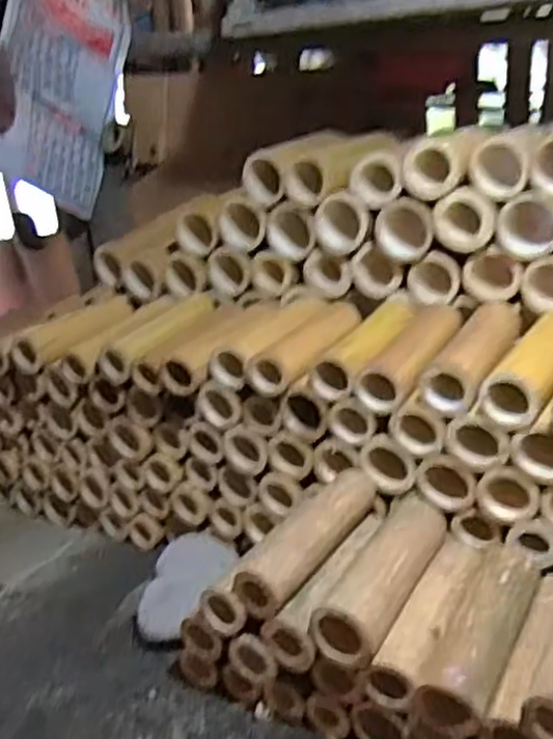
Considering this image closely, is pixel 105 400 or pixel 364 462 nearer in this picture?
pixel 364 462

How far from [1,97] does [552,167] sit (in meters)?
0.570

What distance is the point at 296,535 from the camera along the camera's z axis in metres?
0.655

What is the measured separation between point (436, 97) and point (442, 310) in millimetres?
418

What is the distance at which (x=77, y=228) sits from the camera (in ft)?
4.187

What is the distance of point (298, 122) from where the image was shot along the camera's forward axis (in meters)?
1.192

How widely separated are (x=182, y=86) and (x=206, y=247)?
457mm

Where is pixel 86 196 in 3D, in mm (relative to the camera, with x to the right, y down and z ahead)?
(-316, -287, 1209)

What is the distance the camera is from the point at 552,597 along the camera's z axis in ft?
2.174

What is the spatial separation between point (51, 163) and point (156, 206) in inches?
8.81

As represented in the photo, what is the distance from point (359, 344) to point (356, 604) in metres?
0.272

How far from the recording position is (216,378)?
801 mm

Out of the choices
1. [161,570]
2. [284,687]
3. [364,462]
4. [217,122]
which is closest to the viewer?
[284,687]

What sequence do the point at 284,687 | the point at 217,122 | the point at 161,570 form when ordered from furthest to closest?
1. the point at 217,122
2. the point at 161,570
3. the point at 284,687

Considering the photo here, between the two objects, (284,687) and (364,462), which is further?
(364,462)

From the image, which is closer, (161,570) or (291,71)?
(161,570)

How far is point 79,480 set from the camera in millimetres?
991

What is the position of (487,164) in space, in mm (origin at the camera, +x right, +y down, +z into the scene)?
(216, -211, 771)

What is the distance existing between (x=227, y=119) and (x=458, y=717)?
0.988 metres

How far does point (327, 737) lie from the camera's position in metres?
0.659

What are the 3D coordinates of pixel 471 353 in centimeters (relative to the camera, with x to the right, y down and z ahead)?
(17.9, -1.5, 69.3)

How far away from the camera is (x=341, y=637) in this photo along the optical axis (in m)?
0.600

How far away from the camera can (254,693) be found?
68.6 centimetres
